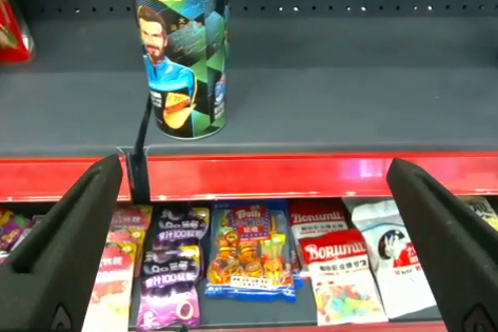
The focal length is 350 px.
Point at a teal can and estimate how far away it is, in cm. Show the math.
Position in the image: (183, 57)
Edge pixels: (144, 63), (225, 63)
Apparent span = 225 - 144 = 81 px
Actual span ≈ 6.4 cm
Depth = focal length × actual span / apparent span = 350 × 6.4 / 81 = 27.7 cm
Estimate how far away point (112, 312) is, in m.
0.61
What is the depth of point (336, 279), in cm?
63.5
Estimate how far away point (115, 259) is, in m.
0.66
